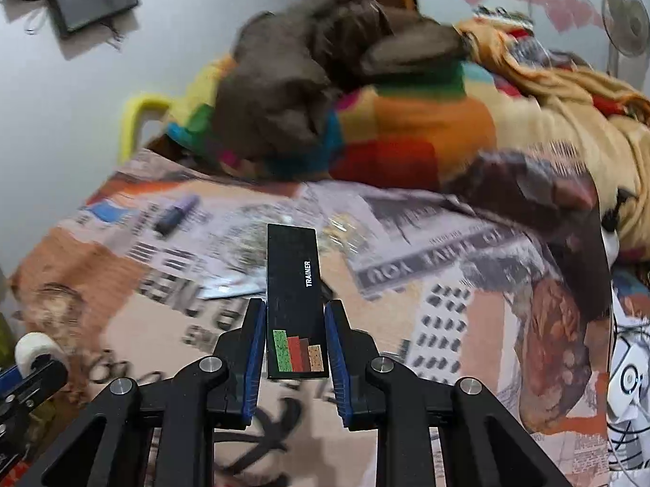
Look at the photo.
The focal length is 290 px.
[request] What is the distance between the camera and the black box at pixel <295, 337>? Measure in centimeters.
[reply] 11.1 centimeters
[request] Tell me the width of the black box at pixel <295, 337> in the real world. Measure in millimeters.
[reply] 23 millimeters
